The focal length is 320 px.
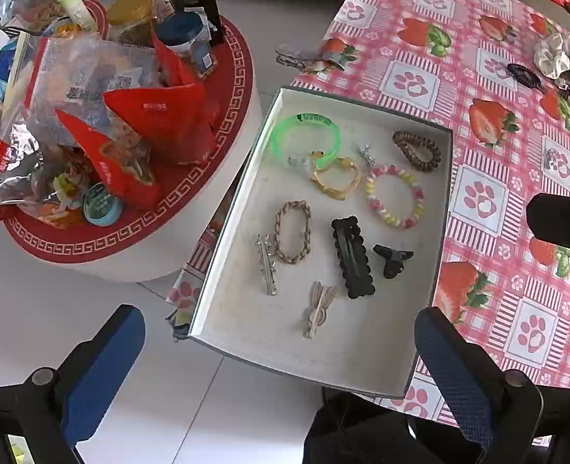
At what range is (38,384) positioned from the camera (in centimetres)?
6.2

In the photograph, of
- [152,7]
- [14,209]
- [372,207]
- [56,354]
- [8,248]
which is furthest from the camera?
[8,248]

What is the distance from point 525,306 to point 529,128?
25.4 cm

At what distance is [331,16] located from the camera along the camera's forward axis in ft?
3.54

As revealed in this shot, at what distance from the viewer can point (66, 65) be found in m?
0.50

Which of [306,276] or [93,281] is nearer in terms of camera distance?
[306,276]

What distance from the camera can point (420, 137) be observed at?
341 mm

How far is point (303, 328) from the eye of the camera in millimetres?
309

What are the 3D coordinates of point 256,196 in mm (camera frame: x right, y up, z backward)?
(-31, 38, -347)

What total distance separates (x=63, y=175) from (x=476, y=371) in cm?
63.5

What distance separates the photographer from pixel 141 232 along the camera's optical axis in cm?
56.4

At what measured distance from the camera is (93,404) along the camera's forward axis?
0.235ft

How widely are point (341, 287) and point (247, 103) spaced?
45.7 centimetres

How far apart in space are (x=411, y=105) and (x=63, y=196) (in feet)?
1.94

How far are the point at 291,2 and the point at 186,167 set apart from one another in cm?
101.8

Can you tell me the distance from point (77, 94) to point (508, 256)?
77.1 centimetres

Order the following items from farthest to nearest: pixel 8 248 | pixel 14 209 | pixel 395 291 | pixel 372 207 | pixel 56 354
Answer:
pixel 8 248 > pixel 56 354 > pixel 14 209 > pixel 372 207 > pixel 395 291

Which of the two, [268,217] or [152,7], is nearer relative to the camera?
[268,217]

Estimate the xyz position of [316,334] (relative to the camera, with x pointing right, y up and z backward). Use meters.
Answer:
(0.031, -0.101, -0.306)

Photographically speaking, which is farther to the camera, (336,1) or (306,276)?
(336,1)

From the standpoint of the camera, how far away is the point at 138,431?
786 millimetres

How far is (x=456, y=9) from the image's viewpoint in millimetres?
427

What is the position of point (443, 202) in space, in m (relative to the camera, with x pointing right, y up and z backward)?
(0.168, 0.030, -0.314)
